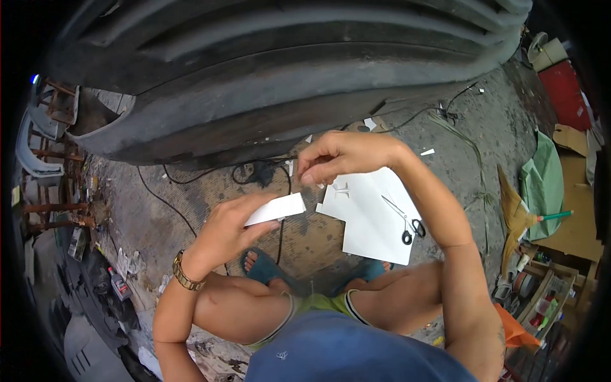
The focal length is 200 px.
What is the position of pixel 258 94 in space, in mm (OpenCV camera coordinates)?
(-73, -137, 232)

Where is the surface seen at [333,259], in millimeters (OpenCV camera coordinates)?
(76, 228, 666)

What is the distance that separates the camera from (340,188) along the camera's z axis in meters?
0.646

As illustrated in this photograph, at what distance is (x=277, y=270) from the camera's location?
0.627 metres

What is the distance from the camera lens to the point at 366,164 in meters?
0.229

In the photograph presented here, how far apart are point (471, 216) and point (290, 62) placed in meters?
0.921

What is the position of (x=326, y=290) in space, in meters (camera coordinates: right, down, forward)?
(0.050, 0.343, 0.639)

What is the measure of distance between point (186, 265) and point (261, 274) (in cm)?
43.0

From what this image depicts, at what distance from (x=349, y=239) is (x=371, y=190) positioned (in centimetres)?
18.4

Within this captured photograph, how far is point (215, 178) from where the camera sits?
67.0 centimetres

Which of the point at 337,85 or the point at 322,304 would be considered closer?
the point at 337,85

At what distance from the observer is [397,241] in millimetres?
650

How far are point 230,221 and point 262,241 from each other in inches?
18.65

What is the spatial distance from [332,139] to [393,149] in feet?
0.247

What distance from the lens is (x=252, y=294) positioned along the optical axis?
0.365 meters

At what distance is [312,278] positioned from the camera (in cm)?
66.5

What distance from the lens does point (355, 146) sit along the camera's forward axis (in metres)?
0.224

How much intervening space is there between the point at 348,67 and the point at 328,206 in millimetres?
468

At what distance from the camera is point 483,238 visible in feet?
2.186
